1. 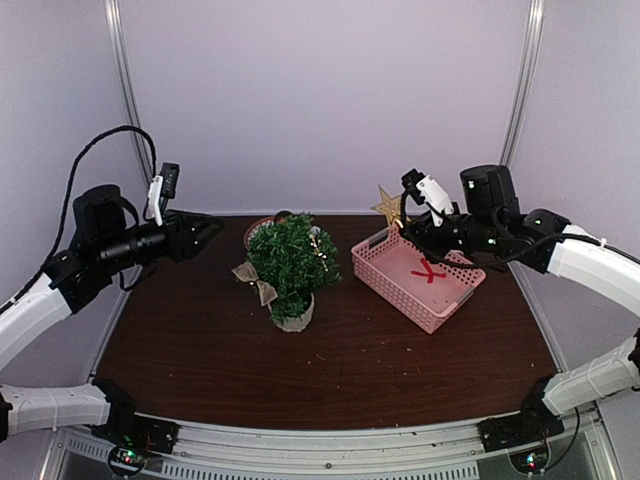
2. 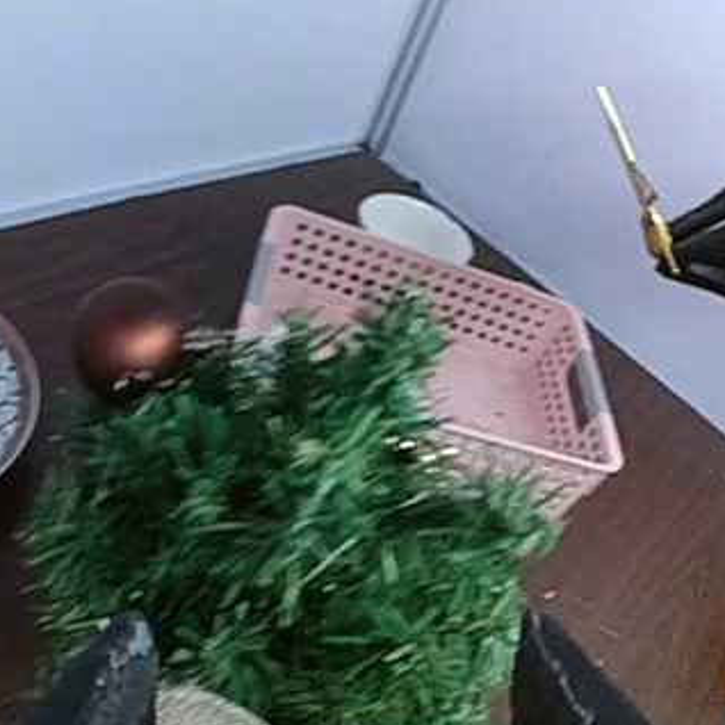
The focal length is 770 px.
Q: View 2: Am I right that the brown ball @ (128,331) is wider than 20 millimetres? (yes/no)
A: Yes.
